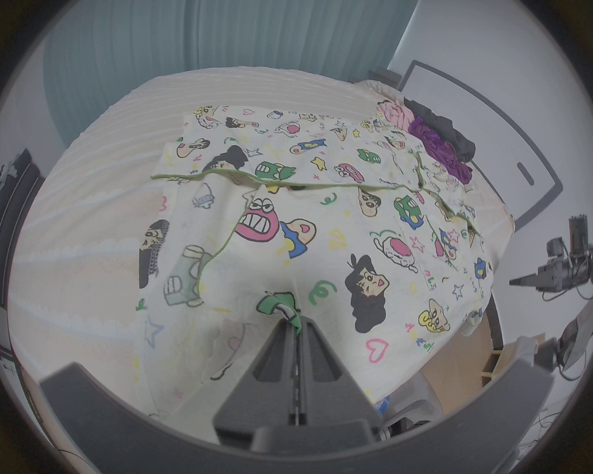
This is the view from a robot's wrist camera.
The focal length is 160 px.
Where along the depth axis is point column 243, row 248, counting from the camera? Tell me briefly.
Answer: Depth: 118 millimetres.
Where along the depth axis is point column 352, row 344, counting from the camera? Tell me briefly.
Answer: Depth: 100 millimetres.
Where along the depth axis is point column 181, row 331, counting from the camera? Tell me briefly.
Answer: Depth: 81 millimetres.
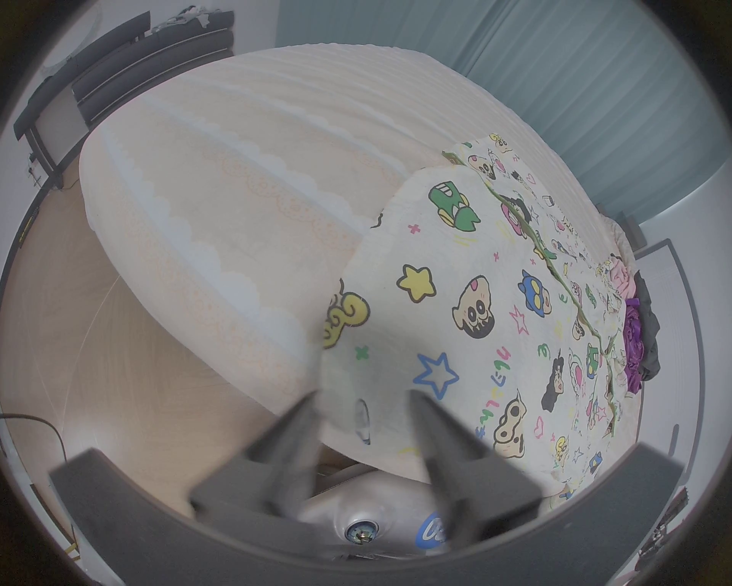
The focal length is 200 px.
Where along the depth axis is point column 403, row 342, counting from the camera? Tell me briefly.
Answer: Depth: 101 millimetres.
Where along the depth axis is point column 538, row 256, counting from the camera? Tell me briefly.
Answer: Depth: 171 millimetres.
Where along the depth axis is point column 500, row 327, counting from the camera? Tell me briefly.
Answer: Depth: 120 millimetres.
